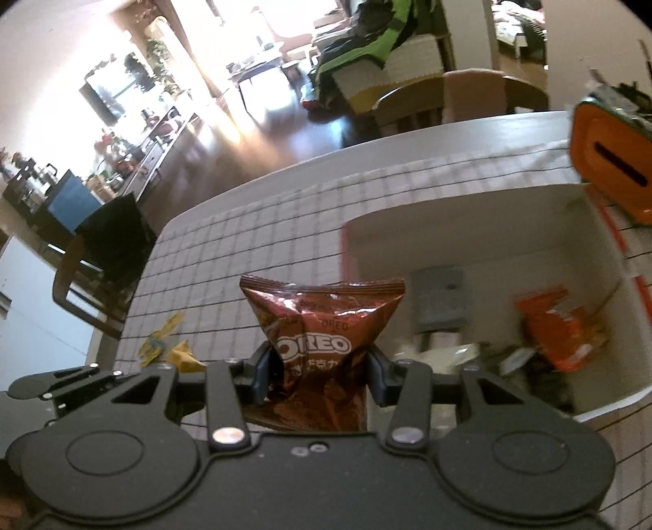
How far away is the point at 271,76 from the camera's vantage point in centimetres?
312.8

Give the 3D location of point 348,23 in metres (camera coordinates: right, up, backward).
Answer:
(0.288, 2.577, -2.264)

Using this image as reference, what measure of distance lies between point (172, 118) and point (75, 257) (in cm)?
308.0

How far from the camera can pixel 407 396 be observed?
7.3 centimetres

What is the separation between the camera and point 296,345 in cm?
11.2

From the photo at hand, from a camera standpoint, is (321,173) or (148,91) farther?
(148,91)

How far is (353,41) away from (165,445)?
1920 millimetres

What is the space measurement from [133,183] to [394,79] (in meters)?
2.36

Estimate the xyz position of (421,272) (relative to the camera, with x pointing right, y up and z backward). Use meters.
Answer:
(0.117, 0.006, -0.334)

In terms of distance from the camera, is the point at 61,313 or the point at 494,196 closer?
the point at 494,196

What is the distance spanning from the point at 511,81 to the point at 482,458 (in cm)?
76.3

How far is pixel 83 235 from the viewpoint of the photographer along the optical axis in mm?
889

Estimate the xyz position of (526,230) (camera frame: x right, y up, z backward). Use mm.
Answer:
(223, 51, -269)

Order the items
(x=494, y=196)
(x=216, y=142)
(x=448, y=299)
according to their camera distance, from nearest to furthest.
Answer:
(x=494, y=196) → (x=448, y=299) → (x=216, y=142)

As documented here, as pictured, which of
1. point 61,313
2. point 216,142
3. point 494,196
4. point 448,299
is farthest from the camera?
point 216,142

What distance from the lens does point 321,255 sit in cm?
42.1

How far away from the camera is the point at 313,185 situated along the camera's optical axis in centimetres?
51.4

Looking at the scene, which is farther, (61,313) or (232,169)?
(232,169)

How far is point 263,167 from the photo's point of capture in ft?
7.22

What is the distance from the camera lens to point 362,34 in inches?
53.30

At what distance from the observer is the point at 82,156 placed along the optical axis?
6.683 ft

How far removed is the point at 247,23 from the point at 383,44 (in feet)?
10.44

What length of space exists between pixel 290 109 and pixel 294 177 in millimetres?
2611
